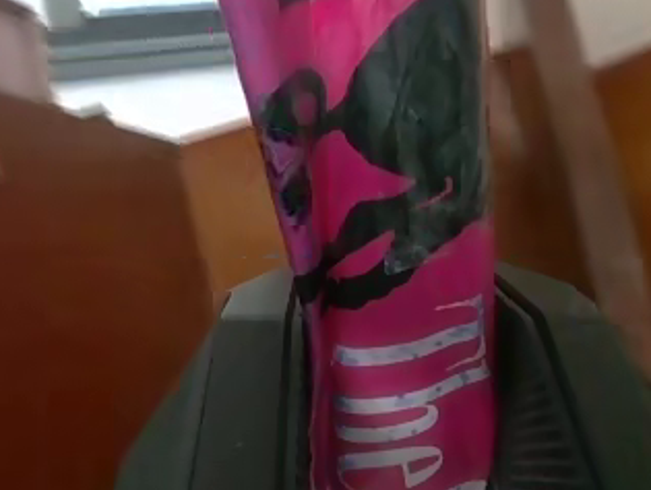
The surface at (375, 443) from the surface at (426, 350), distance? Tell me briefly. About 1.2 centimeters.
Is the surface at (426, 350) in excess of 10 centimeters from the lens? True or false? false
how far apart the surface at (350, 338) and the surface at (294, 420)
Tell me briefly. Somewhere around 1.2 centimeters.
Distance, the surface at (453, 195) to the surface at (331, 276)? Tell me briefly. Close to 1.3 centimeters.
Can you tell how far the surface at (350, 338) is from the camera? Tell me briefly. Somewhere near 7.7 centimeters.
Where along the depth axis is the surface at (294, 420), counting from the camera? Tell me briefly. Somewhere near 6.8 centimeters.
Compute the depth of the surface at (331, 276) in camera coordinates. Tell me briefly. The surface at (331, 276) sits about 7.5 centimeters away.
